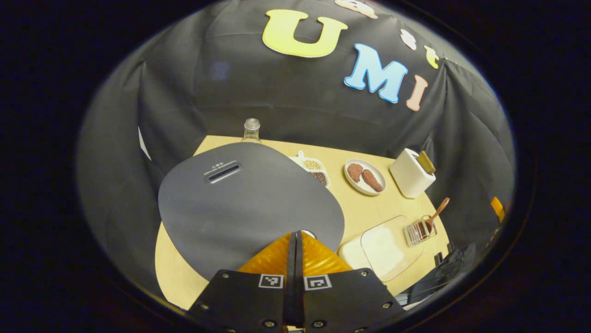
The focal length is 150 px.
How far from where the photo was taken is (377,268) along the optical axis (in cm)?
27.3

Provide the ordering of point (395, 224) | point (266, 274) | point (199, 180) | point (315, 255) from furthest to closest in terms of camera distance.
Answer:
point (395, 224) → point (199, 180) → point (315, 255) → point (266, 274)

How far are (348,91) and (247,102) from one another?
426mm

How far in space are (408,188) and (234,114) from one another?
855mm

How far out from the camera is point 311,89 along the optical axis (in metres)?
0.507

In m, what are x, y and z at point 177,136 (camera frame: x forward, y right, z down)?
(0.507, -0.557, -0.181)

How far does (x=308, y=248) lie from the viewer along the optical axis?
4.29 inches

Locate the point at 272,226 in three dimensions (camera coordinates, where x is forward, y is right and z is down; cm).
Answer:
(14.5, -2.6, 6.8)

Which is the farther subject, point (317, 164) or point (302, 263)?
point (317, 164)

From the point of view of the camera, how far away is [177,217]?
118mm

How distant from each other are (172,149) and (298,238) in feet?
2.569

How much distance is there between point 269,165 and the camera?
20.7cm

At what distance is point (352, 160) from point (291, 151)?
278 mm

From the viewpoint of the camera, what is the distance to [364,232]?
35.7 cm

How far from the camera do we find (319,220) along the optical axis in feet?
0.532

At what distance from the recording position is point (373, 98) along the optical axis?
1.771 feet

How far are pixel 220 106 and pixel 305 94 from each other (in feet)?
1.169

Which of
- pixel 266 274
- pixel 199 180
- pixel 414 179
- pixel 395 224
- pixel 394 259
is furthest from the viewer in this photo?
pixel 414 179

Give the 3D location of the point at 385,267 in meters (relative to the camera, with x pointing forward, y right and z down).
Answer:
(0.274, 0.254, 0.314)

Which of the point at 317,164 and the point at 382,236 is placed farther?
the point at 317,164

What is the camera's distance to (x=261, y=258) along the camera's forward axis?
9.2 cm

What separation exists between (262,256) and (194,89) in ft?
2.201

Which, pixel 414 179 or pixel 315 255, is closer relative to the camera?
pixel 315 255
